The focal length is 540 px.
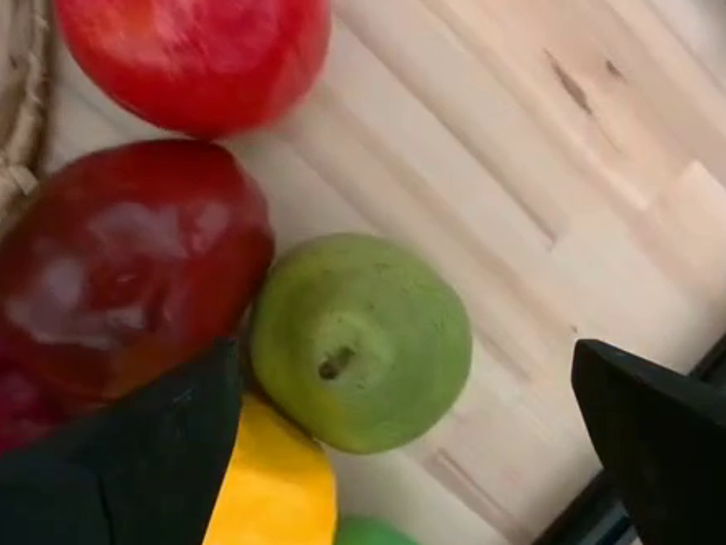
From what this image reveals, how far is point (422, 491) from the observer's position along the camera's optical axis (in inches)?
9.33

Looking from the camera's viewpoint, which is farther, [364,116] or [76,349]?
[364,116]

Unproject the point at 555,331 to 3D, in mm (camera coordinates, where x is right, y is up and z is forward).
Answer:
(85, -26, 235)

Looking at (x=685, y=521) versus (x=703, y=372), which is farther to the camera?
(x=703, y=372)

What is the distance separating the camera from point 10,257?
14.9 centimetres

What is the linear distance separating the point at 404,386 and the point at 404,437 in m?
0.023

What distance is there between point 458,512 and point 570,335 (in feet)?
0.309

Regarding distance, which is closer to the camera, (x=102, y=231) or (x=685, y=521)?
(x=685, y=521)

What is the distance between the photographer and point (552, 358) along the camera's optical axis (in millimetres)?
236

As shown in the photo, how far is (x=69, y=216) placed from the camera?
0.149 m

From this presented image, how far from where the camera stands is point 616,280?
0.236 m

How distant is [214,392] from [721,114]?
0.250m

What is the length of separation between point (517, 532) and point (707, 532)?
0.632 ft

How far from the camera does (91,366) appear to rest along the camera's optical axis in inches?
6.06

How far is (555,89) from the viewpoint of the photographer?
22.3 cm

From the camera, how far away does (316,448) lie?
189mm

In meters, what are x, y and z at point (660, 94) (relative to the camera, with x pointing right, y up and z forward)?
(0.129, 0.077, 0.228)

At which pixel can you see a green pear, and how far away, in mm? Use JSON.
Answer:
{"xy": [361, 344], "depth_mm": 146}
